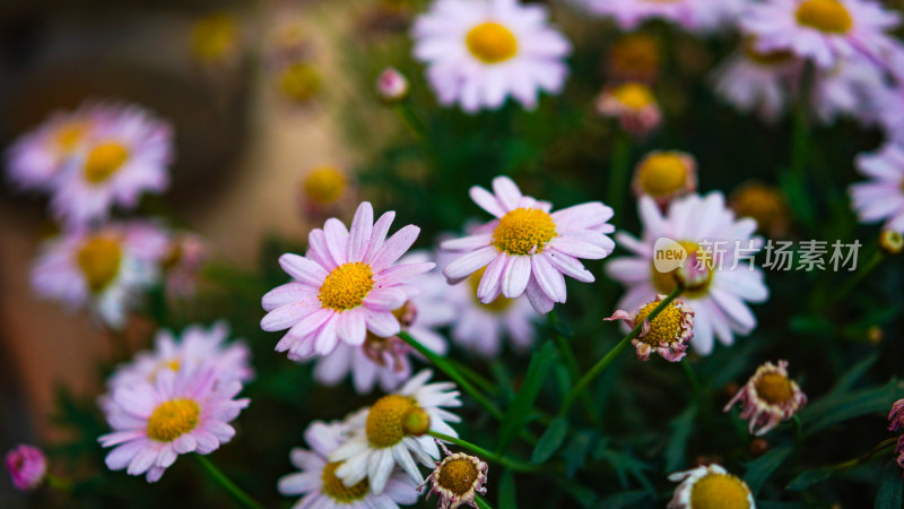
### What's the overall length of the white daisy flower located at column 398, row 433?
about 2.9cm

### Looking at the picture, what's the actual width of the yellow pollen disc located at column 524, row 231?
about 1.3cm

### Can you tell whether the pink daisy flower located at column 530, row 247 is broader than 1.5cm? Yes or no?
yes

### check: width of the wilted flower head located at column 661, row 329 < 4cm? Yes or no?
yes

